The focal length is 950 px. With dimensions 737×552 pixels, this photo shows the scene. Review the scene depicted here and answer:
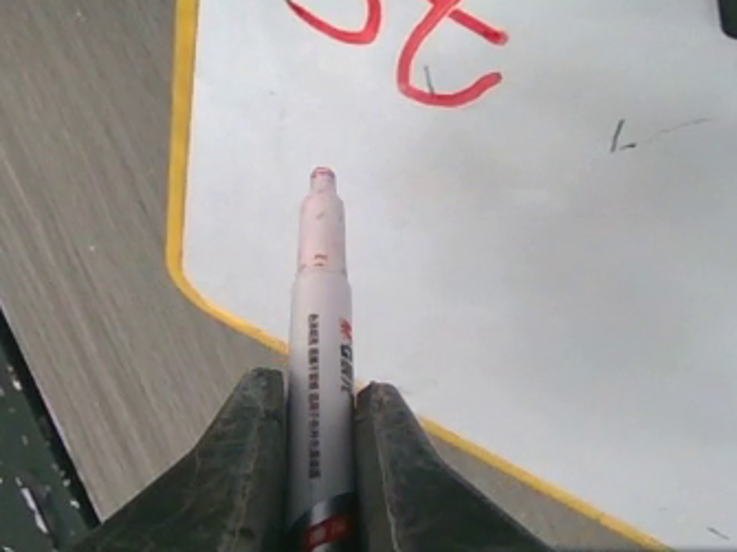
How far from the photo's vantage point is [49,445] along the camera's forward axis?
1.267ft

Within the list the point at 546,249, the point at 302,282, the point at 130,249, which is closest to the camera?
the point at 302,282

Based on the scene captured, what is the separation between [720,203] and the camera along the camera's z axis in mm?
222

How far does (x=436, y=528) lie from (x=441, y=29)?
6.58 inches

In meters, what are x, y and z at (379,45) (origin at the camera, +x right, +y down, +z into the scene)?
(0.003, -0.058, 0.239)

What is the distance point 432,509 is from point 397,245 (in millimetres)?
192

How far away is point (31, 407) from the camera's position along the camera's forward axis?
1.267 feet

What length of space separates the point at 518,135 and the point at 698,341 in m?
0.07

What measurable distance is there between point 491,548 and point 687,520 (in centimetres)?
25.6

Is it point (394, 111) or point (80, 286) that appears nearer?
point (394, 111)

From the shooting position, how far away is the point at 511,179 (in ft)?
0.82

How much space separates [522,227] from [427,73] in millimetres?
51

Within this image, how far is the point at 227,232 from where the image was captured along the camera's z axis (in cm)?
30.5

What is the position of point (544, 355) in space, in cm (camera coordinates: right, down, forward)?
(5.3, 2.4, 28.7)

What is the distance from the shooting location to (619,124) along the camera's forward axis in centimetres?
22.0

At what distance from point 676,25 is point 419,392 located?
16.1cm

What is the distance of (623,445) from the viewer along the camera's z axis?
299 mm

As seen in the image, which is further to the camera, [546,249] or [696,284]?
[546,249]

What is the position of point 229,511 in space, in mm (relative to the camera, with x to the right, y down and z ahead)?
(-13, 22, 90)

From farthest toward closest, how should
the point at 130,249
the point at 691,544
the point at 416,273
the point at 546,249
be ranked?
the point at 130,249
the point at 691,544
the point at 416,273
the point at 546,249

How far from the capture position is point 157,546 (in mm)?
81

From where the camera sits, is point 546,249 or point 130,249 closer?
point 546,249

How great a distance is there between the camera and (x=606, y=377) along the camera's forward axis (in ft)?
0.92
